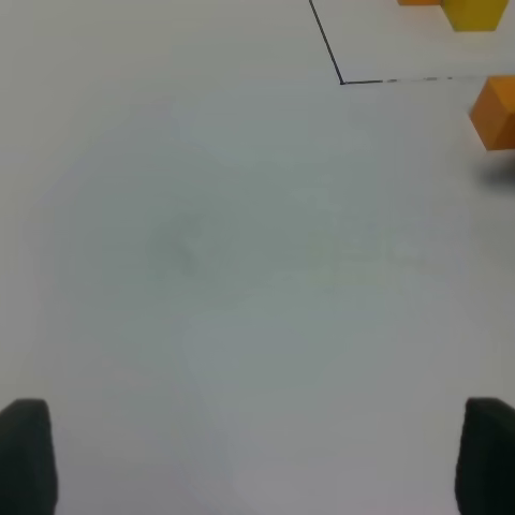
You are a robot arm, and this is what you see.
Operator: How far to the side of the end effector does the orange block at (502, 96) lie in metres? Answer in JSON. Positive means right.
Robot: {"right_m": 0.186}
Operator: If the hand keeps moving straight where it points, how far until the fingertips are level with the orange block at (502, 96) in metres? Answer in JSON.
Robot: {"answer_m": 0.382}
